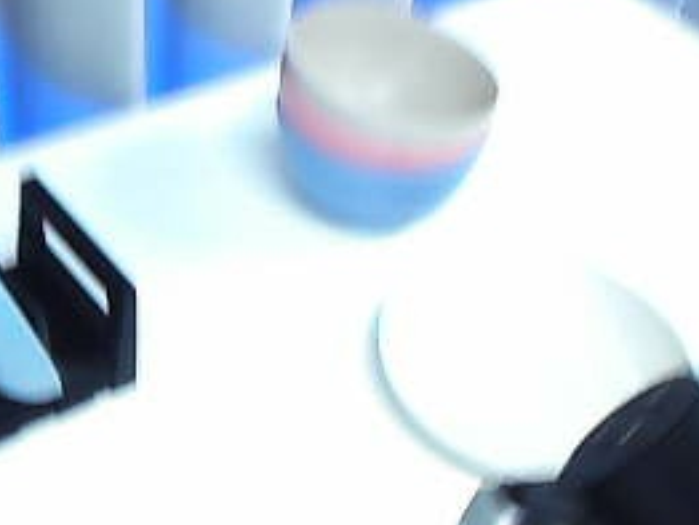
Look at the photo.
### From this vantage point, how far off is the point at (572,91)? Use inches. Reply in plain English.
I'd estimate 40.2 inches.

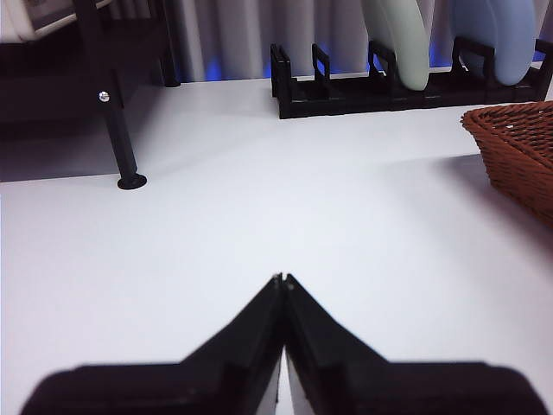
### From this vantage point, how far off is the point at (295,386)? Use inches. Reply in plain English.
I'd estimate 4.0 inches.

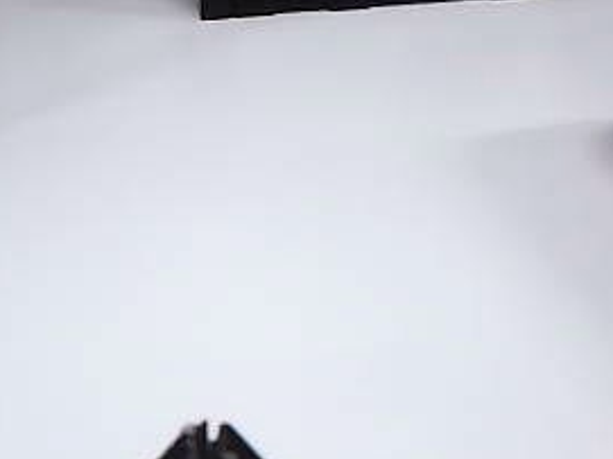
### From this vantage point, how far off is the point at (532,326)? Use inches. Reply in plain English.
I'd estimate 13.0 inches.

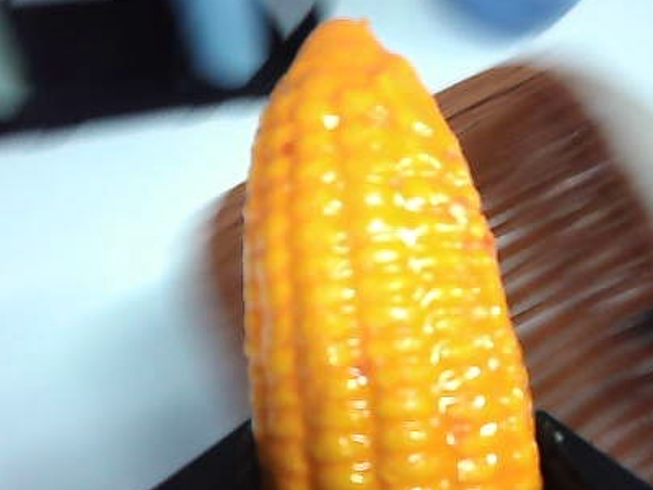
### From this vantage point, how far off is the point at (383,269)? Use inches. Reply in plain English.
I'd estimate 4.1 inches.

